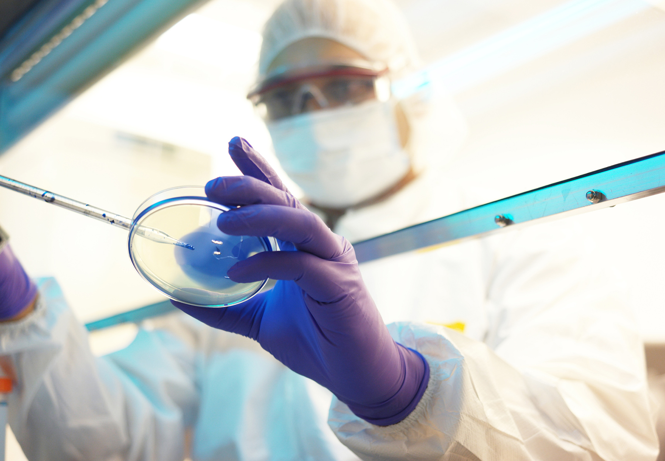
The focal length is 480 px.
Query: Based on this photo, what's the distance between the glove cuff at x=403, y=394 and the glass petri dish at x=186, y=262? [centimetres]
Result: About 17.2 cm.
Query: What is the distance between the purple latex glove at x=310, y=299 and the goggles lens at x=316, y=95, measured point to point? [centimetres]
Result: About 32.0 cm.
Query: Estimate the camera's range to the white face mask at x=341, y=152. [centimetres]
Result: About 54.9 cm.
Query: Would you say the glove cuff at x=403, y=394 or point x=659, y=167 is farther from the camera?
Result: The glove cuff at x=403, y=394.
Query: From the camera's viewpoint, is the goggles lens closer in than the glass petri dish at x=186, y=262?
Result: No.
Query: In terms of depth, which comes first from the camera: the purple latex glove at x=310, y=299 or point x=569, y=42?
Result: The purple latex glove at x=310, y=299.
Query: Need depth of point x=155, y=239 from the camera. [centimetres]
Result: About 26.9 cm.
Query: For this image, determine the depth of point x=433, y=297. [centimetres]
Result: About 51.1 cm.
